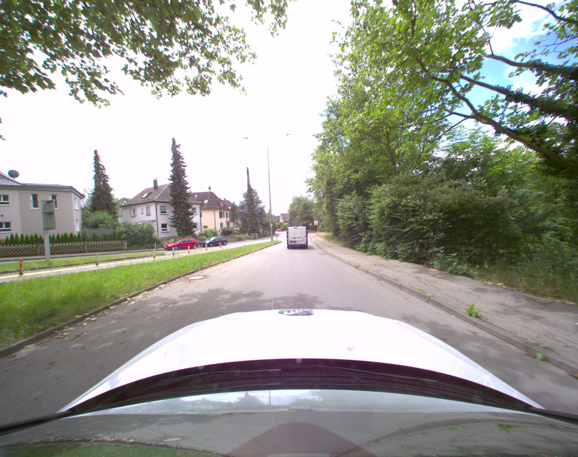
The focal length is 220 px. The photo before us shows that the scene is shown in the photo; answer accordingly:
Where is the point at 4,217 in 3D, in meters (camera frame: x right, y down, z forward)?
(-30.44, -1.01, 22.79)

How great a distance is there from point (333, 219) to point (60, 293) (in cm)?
2032

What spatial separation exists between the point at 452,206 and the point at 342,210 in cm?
1050

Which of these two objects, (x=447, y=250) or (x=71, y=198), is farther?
(x=71, y=198)

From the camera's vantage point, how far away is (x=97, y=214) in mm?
30634

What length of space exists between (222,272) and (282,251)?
933cm

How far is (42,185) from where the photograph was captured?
81.1ft

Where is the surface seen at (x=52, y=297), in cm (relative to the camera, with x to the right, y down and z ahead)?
(-497, 144, 448)

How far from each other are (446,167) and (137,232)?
104 ft

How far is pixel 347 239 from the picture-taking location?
17.1 meters

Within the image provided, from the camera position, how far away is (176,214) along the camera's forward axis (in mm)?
33883

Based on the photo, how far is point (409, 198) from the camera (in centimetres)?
847

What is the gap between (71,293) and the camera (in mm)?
4827

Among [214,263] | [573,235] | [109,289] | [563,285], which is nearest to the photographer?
[563,285]

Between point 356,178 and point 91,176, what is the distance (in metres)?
40.9

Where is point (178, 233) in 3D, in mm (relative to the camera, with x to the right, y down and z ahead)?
(-17801, 916, 33520)

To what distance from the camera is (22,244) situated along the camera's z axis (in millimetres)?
20744

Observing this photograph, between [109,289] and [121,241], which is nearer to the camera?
[109,289]

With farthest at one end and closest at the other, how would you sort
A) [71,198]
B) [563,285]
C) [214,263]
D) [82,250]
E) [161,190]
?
1. [161,190]
2. [71,198]
3. [82,250]
4. [214,263]
5. [563,285]

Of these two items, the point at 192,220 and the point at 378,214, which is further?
the point at 192,220

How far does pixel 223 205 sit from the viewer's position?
2278 inches

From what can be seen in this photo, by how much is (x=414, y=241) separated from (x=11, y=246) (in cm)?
3323

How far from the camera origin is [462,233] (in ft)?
23.4
